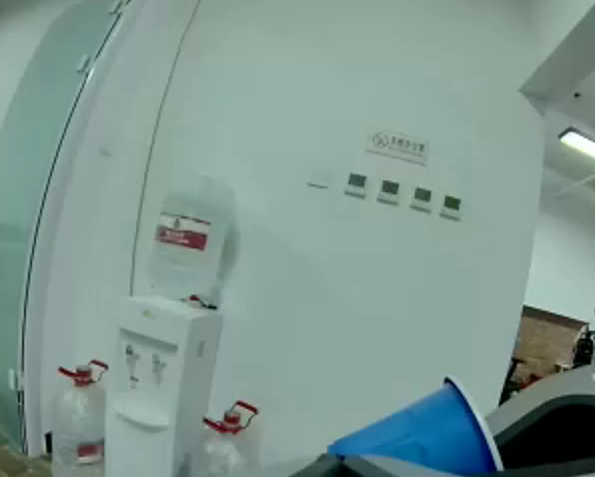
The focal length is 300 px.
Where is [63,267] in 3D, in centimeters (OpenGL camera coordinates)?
(-100.4, -7.6, -115.3)

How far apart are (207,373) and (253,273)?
1.423ft

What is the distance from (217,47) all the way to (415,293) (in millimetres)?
1458

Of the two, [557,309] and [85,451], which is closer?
[85,451]

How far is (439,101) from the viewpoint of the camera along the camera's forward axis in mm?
1240

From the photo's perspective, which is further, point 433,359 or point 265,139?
point 265,139

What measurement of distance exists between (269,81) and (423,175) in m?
0.782

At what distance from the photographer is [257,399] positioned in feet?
3.539

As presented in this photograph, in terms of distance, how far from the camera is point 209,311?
1075 mm

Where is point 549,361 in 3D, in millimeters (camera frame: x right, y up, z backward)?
(3511, -1547, -3102)

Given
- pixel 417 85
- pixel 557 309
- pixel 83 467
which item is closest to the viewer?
pixel 83 467

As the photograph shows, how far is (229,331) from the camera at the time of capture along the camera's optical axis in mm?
1149

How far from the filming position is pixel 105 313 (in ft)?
4.022

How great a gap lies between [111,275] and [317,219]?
933 mm

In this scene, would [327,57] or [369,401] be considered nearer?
[369,401]

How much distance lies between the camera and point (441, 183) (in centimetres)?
116.7

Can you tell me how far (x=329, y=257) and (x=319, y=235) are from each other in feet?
0.311

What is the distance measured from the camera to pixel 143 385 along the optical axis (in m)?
0.916

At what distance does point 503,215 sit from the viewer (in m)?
1.113

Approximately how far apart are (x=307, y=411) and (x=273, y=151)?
1.063 meters

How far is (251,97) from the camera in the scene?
4.381ft

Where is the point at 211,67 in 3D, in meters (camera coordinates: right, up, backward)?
(-0.408, 0.816, -1.396)

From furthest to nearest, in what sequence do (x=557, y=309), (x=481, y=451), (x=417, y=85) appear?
1. (x=557, y=309)
2. (x=417, y=85)
3. (x=481, y=451)
